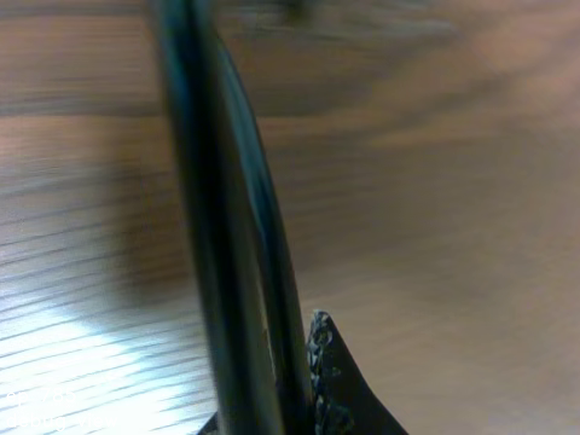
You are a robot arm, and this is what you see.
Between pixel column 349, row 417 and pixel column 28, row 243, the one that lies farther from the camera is pixel column 28, row 243.
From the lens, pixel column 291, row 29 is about 12.9 cm away.
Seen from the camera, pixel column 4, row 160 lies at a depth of 10.7 cm.
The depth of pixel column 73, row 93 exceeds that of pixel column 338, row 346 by 3.4 cm.
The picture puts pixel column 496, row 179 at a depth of 16.0 cm.
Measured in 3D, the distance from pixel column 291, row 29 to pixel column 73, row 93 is 7.0 cm.
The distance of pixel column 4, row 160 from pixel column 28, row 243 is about 2.4 cm.
